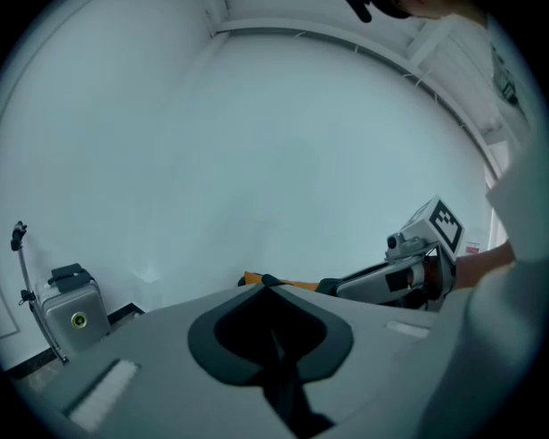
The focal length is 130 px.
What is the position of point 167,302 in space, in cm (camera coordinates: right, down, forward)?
(-88.0, 69.7, 82.7)

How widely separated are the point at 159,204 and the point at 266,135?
88.8 centimetres

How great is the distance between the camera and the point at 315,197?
75.9 cm

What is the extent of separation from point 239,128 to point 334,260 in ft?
3.363

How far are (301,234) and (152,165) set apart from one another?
1.195 meters

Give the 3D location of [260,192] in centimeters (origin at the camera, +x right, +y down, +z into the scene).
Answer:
(-8.0, -15.8, 76.7)

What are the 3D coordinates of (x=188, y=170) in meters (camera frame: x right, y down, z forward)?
(-0.571, -0.326, 0.774)

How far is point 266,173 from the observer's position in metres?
0.762

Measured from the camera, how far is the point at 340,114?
2.396 ft

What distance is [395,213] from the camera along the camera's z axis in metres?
0.747

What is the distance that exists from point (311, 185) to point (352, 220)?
331 mm

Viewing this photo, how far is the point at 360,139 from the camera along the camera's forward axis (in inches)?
28.94

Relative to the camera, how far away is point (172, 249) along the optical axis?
0.800m

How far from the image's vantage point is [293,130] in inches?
29.39

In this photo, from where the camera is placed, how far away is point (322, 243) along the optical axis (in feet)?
2.512

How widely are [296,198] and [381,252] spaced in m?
0.681

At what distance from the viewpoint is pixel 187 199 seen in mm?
781

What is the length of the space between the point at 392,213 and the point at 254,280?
3.163 ft
